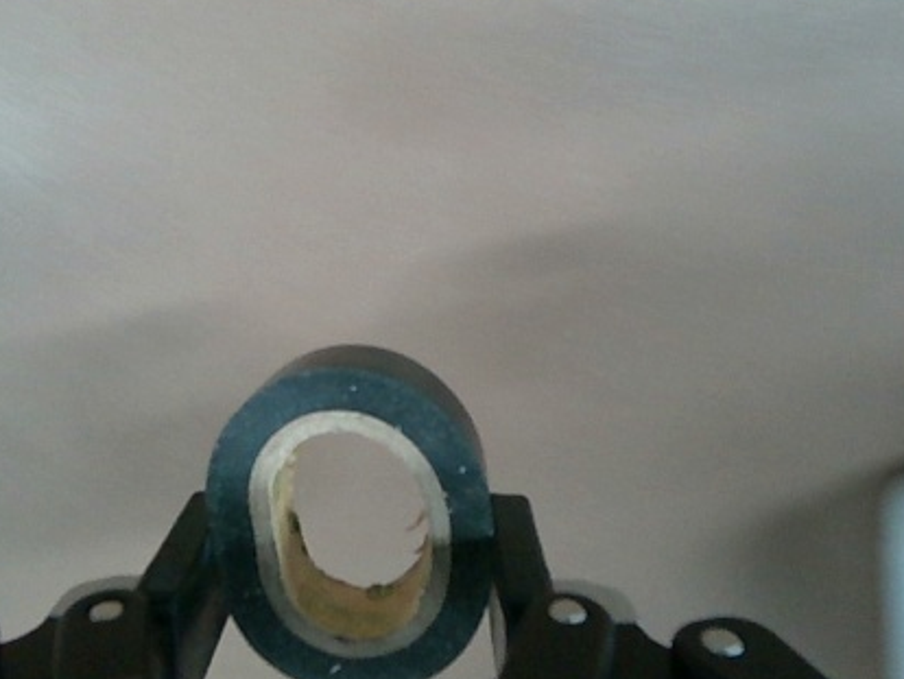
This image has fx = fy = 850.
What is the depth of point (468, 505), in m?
0.134
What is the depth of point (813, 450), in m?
0.262
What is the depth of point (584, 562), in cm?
26.3
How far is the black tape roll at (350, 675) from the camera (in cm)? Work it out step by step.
Physical size ≈ 4.5 cm
Opposite edges: (208, 521), (492, 521)
Apparent size = 492 - 208 = 284 px
Depth = focal length · physical size / apparent size = 850 · 4.5 / 284 = 13.5 cm
